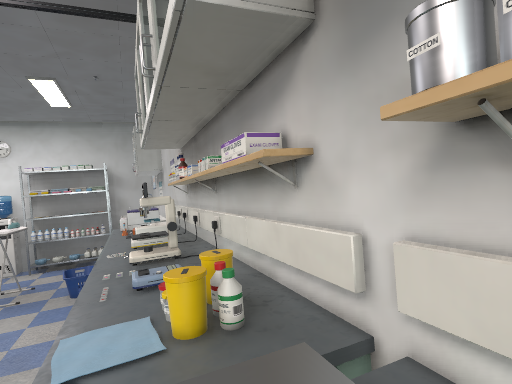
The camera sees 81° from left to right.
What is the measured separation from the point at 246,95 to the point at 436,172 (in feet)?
2.653

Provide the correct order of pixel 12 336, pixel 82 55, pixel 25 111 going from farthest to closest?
pixel 25 111 → pixel 82 55 → pixel 12 336

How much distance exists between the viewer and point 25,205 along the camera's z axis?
17.689 ft

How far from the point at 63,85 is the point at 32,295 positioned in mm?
2774

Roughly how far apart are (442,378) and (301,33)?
773 mm

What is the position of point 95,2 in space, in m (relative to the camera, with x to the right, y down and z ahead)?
(-1.243, -1.468, 2.319)

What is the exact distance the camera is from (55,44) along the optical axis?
113.51 inches

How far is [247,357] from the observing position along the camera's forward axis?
0.572 m

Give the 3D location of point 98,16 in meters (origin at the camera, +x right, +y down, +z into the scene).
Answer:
(-1.073, -1.196, 2.041)

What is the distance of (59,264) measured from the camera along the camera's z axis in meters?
5.577

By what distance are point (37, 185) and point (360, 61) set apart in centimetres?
643.7

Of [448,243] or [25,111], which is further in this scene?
[25,111]

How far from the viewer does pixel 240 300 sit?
2.282 feet

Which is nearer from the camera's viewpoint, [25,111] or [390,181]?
[390,181]

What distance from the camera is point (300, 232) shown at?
78.6 centimetres

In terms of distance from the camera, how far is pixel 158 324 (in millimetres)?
750

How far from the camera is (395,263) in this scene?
50.7cm

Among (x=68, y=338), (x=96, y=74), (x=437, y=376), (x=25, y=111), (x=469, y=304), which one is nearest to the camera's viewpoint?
(x=469, y=304)

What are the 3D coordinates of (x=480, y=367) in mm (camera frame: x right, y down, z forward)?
(316, 247, 422)

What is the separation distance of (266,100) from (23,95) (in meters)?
4.655

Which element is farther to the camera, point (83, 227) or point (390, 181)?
point (83, 227)

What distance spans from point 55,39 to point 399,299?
11.501 feet

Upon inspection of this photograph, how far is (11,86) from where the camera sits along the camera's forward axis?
149.59 inches
